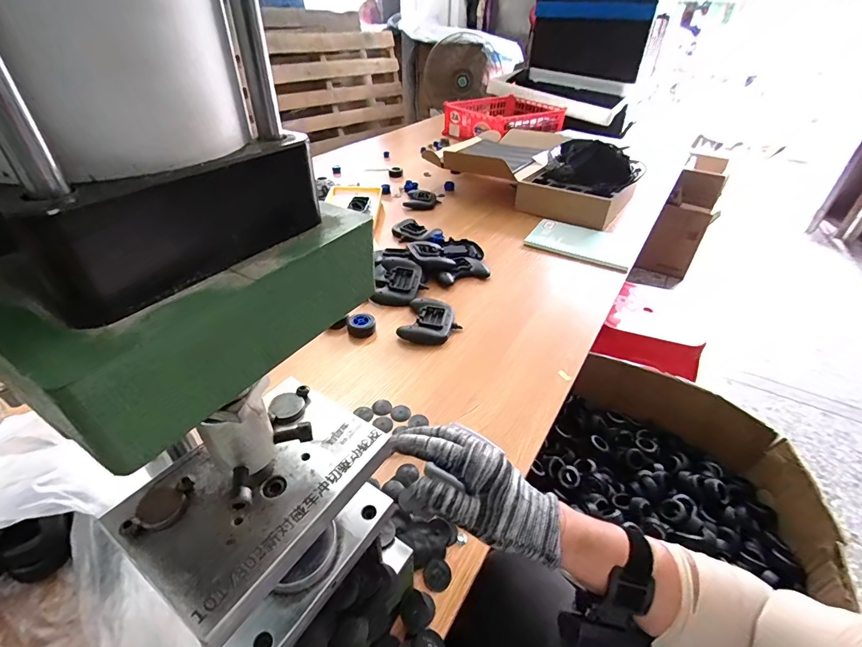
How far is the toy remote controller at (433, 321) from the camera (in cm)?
79.2
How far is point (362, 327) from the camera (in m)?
0.77
